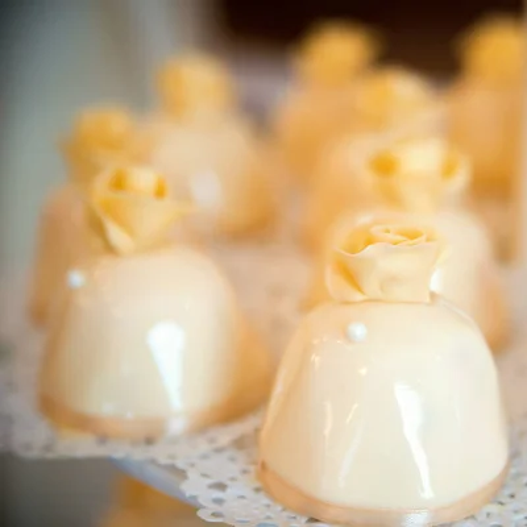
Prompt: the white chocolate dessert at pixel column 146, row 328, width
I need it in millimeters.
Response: ~53 millimeters.

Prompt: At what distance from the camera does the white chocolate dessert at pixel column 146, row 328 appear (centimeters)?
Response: ~38 centimeters.

